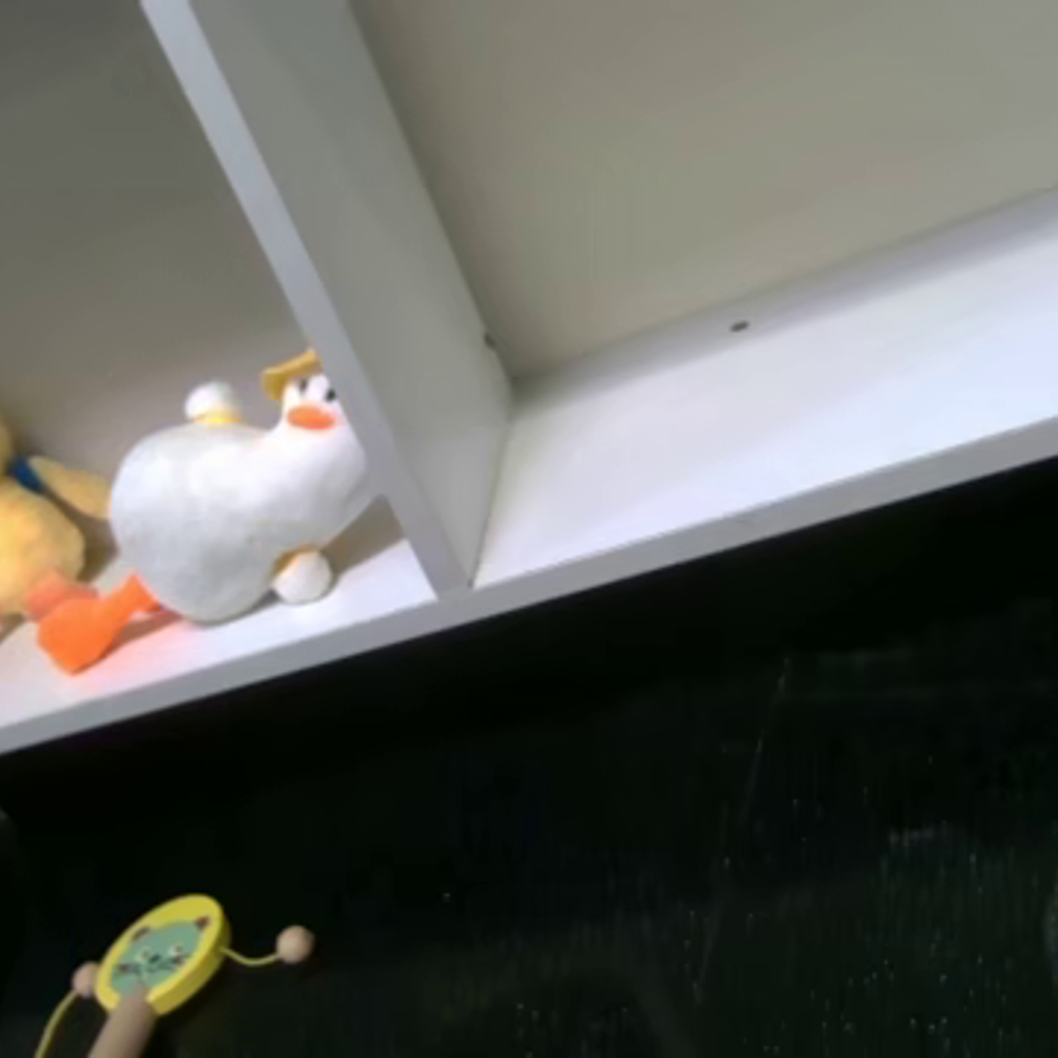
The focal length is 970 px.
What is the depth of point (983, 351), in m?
0.322
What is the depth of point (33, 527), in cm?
45.5
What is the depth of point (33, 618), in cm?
43.6
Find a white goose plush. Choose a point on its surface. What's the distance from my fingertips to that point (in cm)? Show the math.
Where the fingertips would meet: at (486, 879), depth ~ 9.7 cm
White goose plush: at (236, 498), depth ~ 34.5 cm
Forward = object depth - fingertip depth = 34.5 - 9.7 = 24.8 cm
Right of the fingertips ~ -8.8 cm
Down from the fingertips ~ -4.9 cm
Distance = sqrt(forward**2 + right**2 + down**2) = sqrt(24.8**2 + (-8.8)**2 + (-4.9)**2) = 26.8 cm
